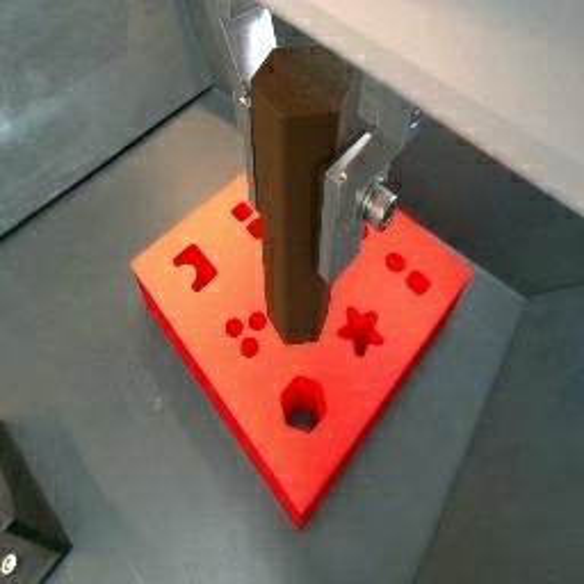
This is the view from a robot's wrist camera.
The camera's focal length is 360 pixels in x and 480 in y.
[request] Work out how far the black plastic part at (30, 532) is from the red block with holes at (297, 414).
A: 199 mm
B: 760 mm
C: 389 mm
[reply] A
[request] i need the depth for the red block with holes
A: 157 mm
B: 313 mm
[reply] B
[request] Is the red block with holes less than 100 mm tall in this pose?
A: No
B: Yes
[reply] B
